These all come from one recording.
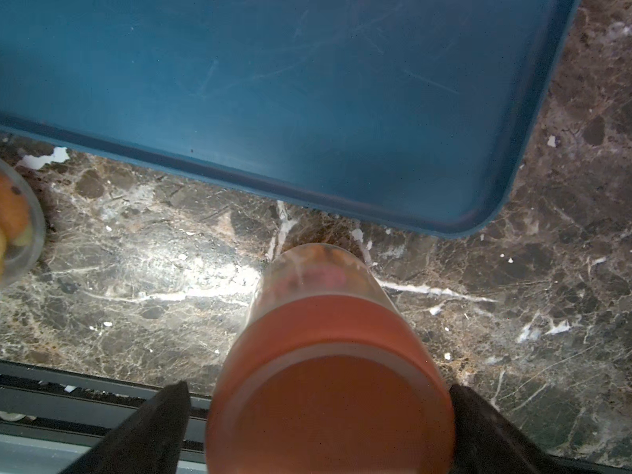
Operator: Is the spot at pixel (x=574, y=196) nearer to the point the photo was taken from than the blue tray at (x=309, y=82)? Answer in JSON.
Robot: {"answer": false}
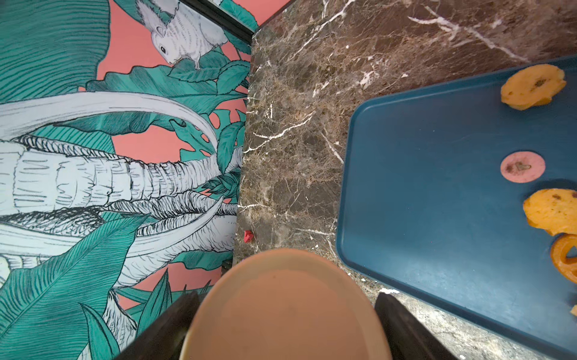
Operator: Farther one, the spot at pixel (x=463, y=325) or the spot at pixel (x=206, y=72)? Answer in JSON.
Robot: {"answer": "spot at pixel (x=206, y=72)"}
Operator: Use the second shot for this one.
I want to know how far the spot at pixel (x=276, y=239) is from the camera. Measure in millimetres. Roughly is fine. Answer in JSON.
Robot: {"answer_mm": 499}
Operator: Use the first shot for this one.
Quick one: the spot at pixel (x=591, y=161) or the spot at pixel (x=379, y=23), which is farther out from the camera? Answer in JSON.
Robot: {"answer": "spot at pixel (x=591, y=161)"}
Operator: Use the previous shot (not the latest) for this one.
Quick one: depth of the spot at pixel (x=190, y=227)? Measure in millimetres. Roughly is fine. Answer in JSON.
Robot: {"answer_mm": 175}
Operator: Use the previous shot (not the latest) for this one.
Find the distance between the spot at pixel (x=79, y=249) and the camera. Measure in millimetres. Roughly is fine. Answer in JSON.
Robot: {"answer_mm": 174}
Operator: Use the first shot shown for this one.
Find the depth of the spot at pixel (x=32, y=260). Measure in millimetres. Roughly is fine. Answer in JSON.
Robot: {"answer_mm": 162}
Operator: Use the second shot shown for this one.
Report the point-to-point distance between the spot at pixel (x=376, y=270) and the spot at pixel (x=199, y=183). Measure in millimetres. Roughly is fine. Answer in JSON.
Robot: {"answer_mm": 504}
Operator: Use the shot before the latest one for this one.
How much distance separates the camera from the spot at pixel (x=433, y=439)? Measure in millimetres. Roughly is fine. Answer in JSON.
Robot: {"answer_mm": 77}
